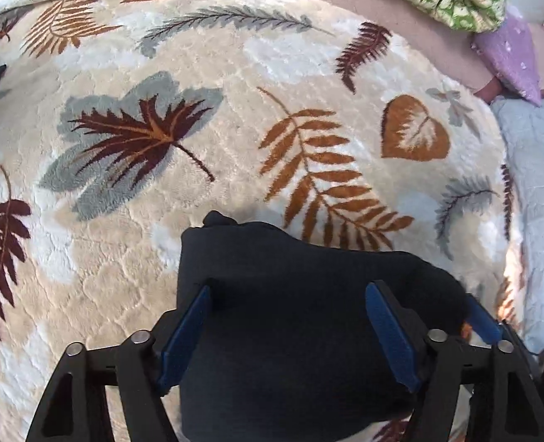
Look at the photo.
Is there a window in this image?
No
is the dark pants located at <286, 340> nearer to camera compared to the spot at <481, 171>
Yes
From this vantage point, how far off is the spot at <277, 409>?
0.101m
Give a pixel on the leaf-print blanket, and its distance along the optical axis in m.
<211, 58>, 0.176m
